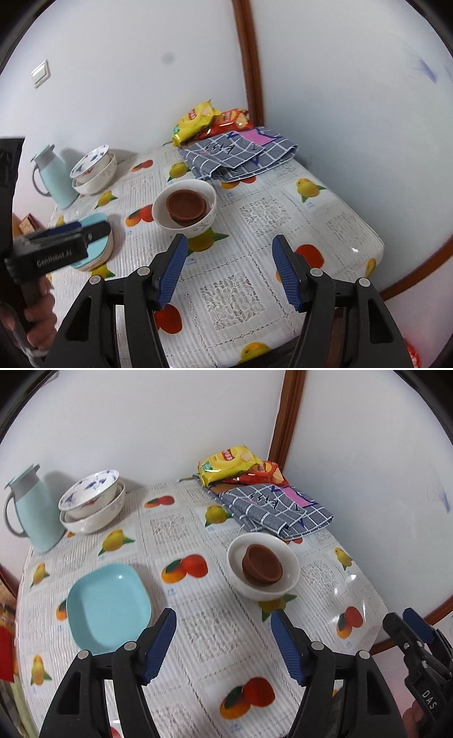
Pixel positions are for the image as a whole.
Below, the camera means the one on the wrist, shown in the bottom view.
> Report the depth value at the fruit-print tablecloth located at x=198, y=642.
0.237 m
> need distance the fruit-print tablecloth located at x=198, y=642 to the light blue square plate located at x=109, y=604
0.160 m
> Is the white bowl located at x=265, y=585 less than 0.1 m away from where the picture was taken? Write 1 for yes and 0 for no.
0
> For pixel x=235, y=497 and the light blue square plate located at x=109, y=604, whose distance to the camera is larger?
pixel x=235, y=497
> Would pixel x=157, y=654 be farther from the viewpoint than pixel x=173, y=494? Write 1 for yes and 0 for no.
0
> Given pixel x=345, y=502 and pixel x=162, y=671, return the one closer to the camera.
pixel x=162, y=671
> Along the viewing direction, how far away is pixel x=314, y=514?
0.412 m
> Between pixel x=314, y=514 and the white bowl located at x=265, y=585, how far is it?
0.291 m
